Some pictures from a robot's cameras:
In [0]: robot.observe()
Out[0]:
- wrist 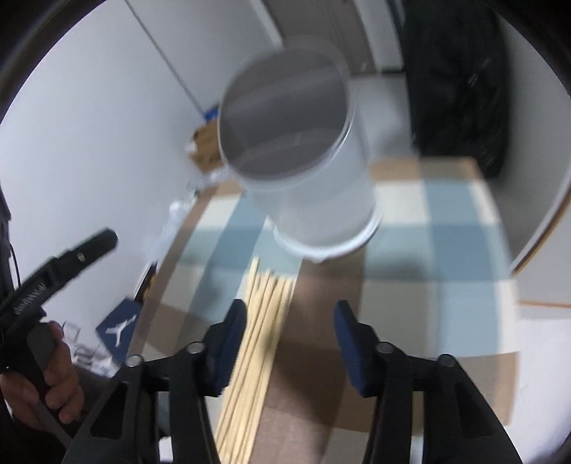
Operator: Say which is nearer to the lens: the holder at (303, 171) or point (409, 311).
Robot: The holder at (303, 171), it seems.
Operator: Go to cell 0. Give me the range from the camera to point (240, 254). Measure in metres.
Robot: Roughly 0.25 m from the viewpoint.
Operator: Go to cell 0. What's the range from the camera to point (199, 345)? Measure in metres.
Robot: That's 0.07 m.
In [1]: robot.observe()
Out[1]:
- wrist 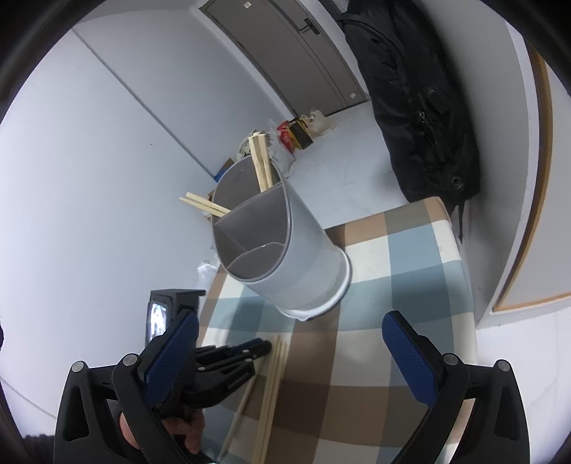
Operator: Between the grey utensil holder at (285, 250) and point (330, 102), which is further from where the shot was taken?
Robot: Looks like point (330, 102).
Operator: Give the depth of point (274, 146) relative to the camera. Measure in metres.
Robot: The depth is 1.48 m.
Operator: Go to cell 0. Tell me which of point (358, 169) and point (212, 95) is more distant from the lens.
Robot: The more distant is point (212, 95).
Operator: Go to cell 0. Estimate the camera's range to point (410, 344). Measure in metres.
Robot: 0.14 m, roughly.
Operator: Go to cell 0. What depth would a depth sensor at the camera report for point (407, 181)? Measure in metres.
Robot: Its depth is about 0.22 m.
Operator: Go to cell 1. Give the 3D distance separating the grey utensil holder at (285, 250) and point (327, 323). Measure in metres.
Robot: 0.12 m
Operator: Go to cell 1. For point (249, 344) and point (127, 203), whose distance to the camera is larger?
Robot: Point (127, 203) lies farther out.
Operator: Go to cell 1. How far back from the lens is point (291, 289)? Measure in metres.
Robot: Its depth is about 0.22 m.
